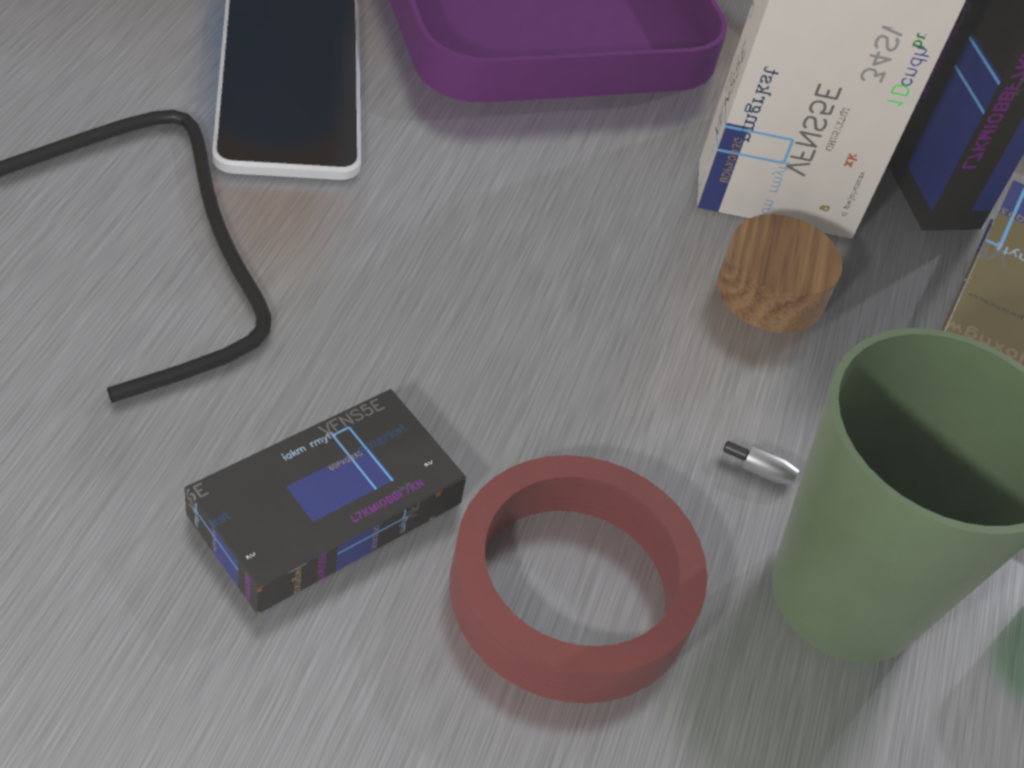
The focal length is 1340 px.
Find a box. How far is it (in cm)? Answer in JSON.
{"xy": [323, 498], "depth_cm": 51.7}
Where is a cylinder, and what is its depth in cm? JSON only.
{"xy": [779, 273], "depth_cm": 62.9}
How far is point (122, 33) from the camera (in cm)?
71.1
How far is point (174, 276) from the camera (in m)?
0.61
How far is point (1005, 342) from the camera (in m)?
0.62
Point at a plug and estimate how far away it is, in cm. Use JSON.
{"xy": [763, 463], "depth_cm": 57.5}
